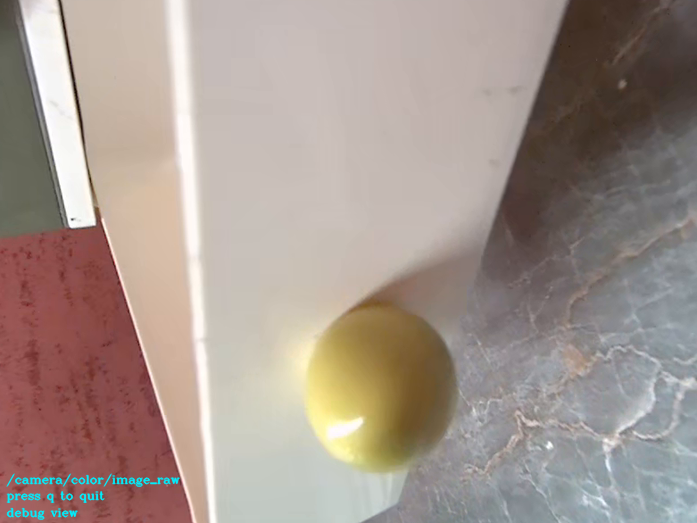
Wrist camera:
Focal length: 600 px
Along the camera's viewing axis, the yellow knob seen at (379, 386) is 10.1cm out.
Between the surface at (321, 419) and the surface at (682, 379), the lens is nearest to the surface at (321, 419).
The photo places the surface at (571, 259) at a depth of 19.3cm.
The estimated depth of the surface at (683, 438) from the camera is 16.2cm.
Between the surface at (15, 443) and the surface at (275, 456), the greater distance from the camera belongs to the surface at (15, 443).
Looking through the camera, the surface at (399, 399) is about 10.1cm away.
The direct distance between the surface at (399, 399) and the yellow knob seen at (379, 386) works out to 0.4cm.
